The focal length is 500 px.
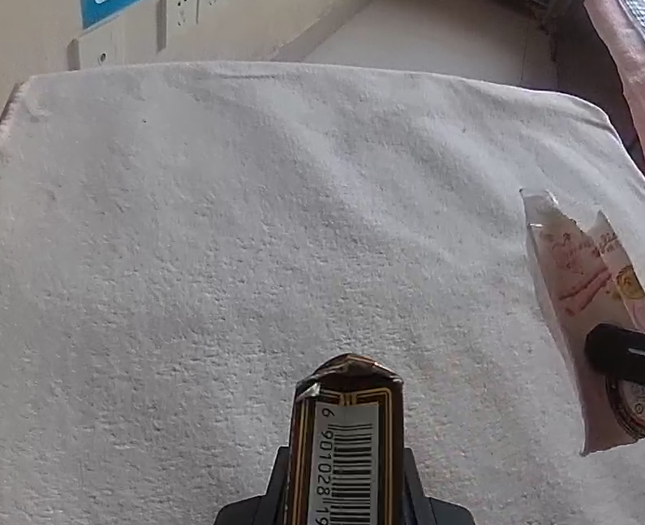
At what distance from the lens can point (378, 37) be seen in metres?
1.454

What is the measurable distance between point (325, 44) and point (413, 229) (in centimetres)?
123.3

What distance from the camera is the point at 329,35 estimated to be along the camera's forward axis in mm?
1385

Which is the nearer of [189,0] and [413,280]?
[413,280]

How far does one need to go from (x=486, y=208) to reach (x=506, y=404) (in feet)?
0.447

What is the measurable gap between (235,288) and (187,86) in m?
0.180

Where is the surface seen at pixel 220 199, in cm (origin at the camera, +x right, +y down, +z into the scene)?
(-5.6, -3.6, 27.2)

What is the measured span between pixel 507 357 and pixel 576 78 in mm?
1415

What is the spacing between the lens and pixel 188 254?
0.244 metres

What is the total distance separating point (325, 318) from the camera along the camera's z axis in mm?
235

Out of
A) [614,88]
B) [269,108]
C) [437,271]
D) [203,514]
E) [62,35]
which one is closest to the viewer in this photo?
[203,514]

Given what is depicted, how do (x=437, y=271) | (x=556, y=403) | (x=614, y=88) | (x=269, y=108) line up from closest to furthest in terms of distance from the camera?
(x=556, y=403), (x=437, y=271), (x=269, y=108), (x=614, y=88)

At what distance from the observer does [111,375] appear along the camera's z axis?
0.643 ft

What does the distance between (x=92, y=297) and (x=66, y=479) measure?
86mm

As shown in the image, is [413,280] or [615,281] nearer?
[615,281]

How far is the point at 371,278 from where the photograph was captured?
0.256 meters

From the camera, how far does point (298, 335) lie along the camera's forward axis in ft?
0.744

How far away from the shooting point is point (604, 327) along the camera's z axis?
16.2 centimetres

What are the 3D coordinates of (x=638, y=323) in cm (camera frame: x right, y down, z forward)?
(11.9, 1.9, 16.1)

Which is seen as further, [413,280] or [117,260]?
[413,280]

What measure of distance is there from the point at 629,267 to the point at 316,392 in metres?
0.147

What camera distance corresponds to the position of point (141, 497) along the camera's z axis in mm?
167

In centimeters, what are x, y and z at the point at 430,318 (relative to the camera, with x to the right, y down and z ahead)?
(5.4, 2.8, 24.7)
